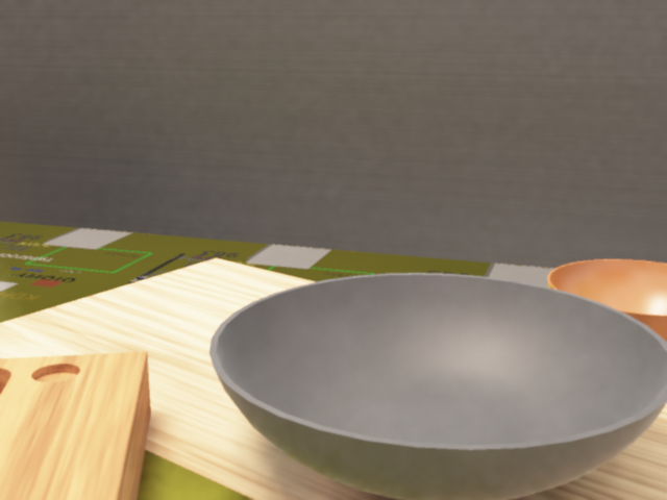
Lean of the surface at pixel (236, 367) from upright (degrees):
33
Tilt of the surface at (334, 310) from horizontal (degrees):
58
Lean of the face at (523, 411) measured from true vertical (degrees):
82
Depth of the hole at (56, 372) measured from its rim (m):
0.005
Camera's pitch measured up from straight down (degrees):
75
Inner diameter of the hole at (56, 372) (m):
0.021
